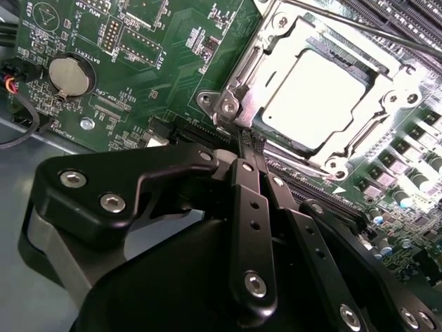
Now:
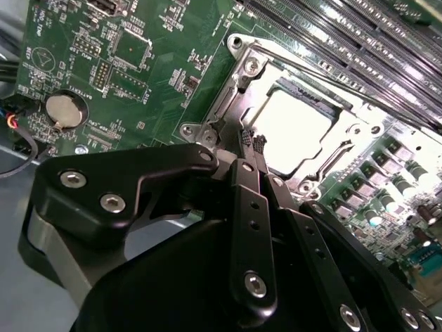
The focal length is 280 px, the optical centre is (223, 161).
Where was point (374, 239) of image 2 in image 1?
[402, 224]
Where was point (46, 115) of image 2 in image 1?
[48, 82]
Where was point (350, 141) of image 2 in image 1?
[384, 111]
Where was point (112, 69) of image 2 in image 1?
[123, 29]
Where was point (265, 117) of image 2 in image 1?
[292, 83]
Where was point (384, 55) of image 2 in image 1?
[429, 9]
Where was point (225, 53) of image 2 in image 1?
[250, 8]
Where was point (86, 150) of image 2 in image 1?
[93, 124]
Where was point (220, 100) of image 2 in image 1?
[243, 63]
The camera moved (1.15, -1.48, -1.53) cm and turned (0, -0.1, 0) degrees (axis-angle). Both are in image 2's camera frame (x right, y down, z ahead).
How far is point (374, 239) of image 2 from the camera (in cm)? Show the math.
Match in image 1: (402, 224)
Lens distortion: small
With the camera's turn undone = (402, 224) rotated by (0, 0.1, 0) degrees = (403, 224)
Parallax in x = 403 − 374 = 29 px
Pixels from centre = 403 − 223 = 180 px
Depth = (focal length × move right − pixels from centre × move ahead) / parallax = (280 × 1.15 − 180 × (-1.53)) / 29 = (322 − (-275.4)) / 29 = 597.4 / 29 = 20.6 cm
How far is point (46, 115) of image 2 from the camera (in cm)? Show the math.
Match in image 1: (48, 82)
Lens distortion: small
With the camera's turn undone = (48, 82) rotated by (0, 0.1, 0) degrees = (49, 82)
Parallax in y = 82 − 115 = -33 px
Pixels from centre = 82 − 161 = -79 px
Depth = (focal length × move down − pixels from centre × move ahead) / parallax = (280 × (-1.48) − (-79) × (-1.53)) / (-33) = (-414.4 − 120.87) / (-33) = -535.27 / (-33) = 16.2 cm
